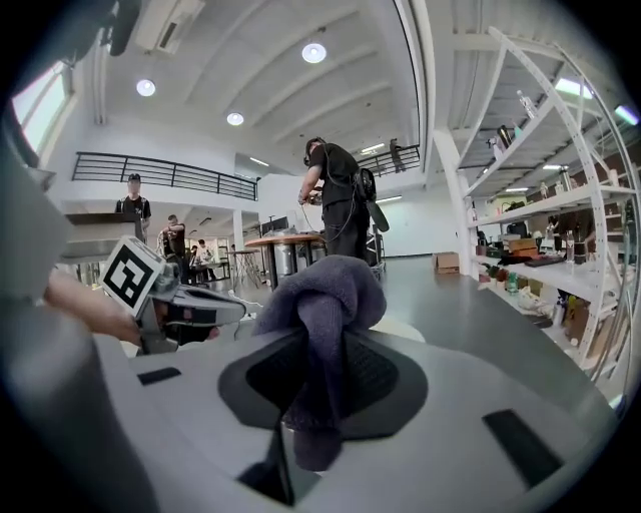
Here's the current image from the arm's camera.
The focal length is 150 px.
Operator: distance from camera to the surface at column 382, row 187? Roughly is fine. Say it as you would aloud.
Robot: Four hundred fifty-one centimetres.
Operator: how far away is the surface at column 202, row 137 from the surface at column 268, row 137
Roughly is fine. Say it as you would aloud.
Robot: Two hundred sixty-nine centimetres.
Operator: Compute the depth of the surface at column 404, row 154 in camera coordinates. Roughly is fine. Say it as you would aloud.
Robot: Four hundred fourteen centimetres.
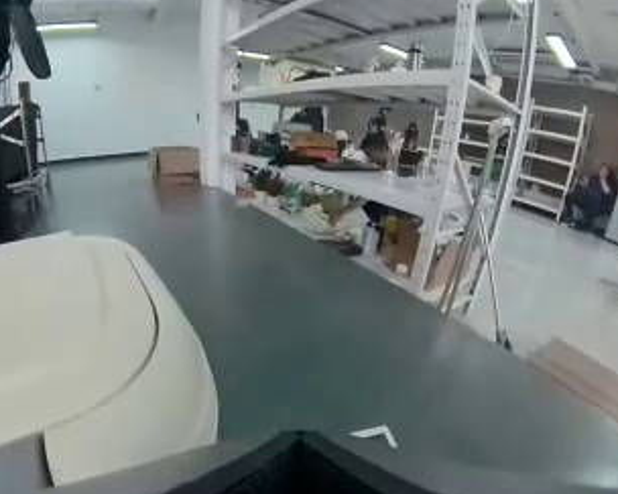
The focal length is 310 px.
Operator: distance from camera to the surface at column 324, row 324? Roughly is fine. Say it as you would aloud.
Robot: Eighty-four centimetres.
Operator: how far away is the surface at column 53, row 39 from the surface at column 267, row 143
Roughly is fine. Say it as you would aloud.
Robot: Four hundred sixty-nine centimetres.
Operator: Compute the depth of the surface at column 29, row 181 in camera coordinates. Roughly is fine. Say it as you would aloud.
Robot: One hundred seventy-eight centimetres.
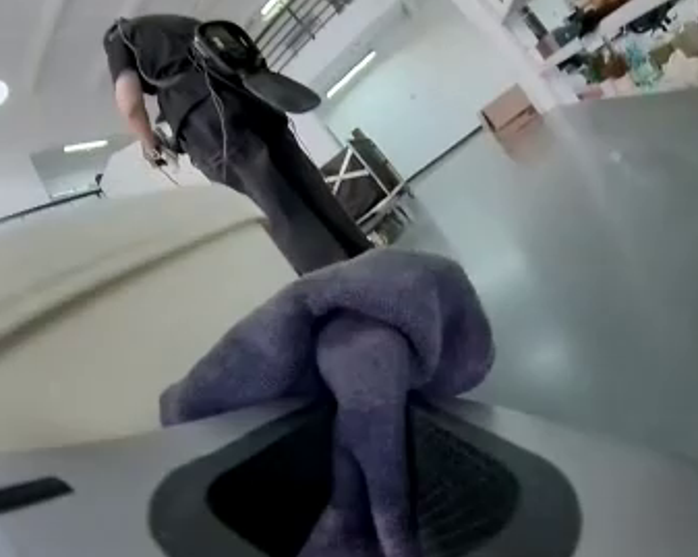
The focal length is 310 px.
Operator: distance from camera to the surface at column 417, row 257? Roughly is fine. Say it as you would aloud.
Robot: Eleven centimetres.
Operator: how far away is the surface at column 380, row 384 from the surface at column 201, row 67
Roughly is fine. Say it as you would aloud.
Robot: One hundred twenty-one centimetres.
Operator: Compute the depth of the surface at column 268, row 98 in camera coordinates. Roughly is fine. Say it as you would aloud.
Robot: Ninety centimetres.
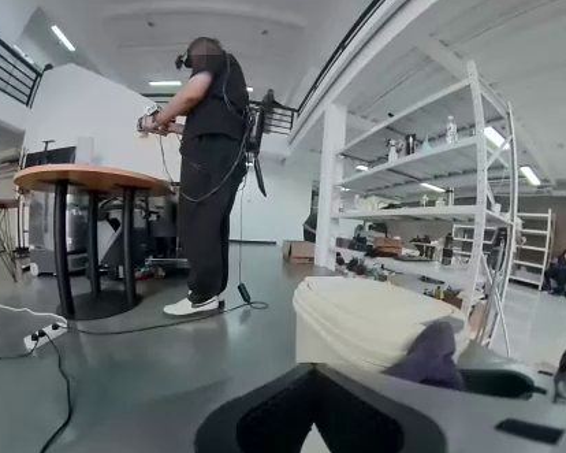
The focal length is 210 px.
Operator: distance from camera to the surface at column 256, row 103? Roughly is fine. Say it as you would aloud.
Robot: Five hundred thirteen centimetres.
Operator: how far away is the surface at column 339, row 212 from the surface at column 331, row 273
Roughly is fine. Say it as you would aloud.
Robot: Seventy-six centimetres.
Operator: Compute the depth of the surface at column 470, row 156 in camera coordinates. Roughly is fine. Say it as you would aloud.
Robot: One hundred nine centimetres.
